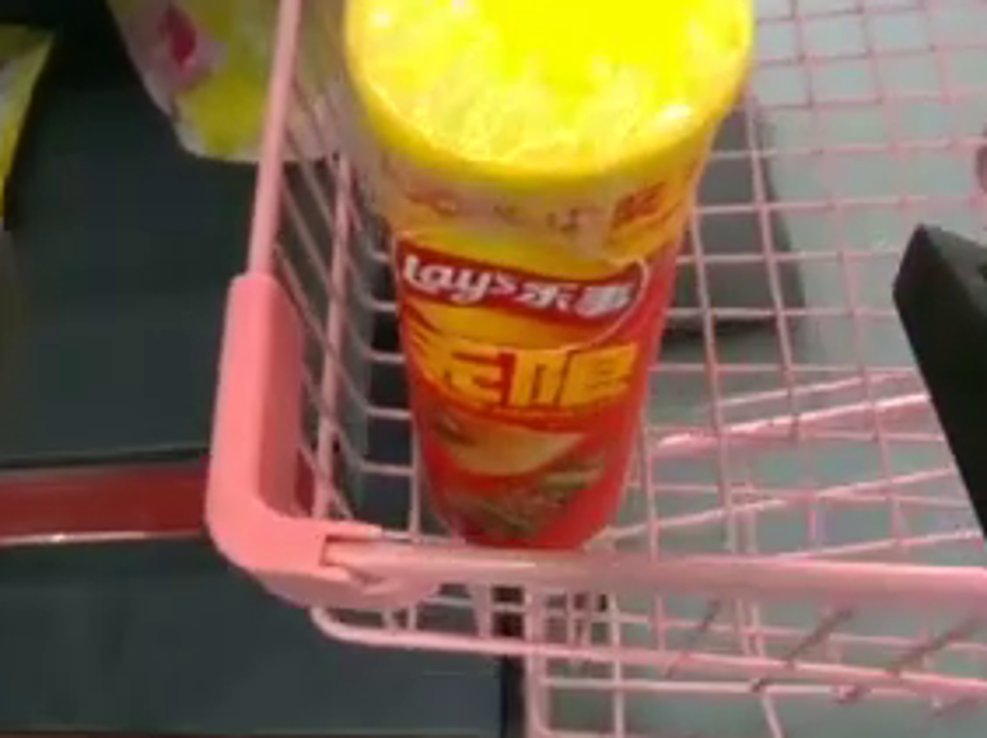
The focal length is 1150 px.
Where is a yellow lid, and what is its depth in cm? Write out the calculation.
Pixel: (551, 19)
Edge pixels: (348, 26), (750, 26)
Apparent size = 750 − 348 = 402 px
True size ≈ 6.5 cm
Distance = focal length × true size ÷ apparent size = 1150 × 6.5 ÷ 402 = 18.6 cm
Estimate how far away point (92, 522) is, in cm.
55.3
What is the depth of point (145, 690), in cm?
89.2
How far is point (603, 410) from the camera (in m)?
0.27
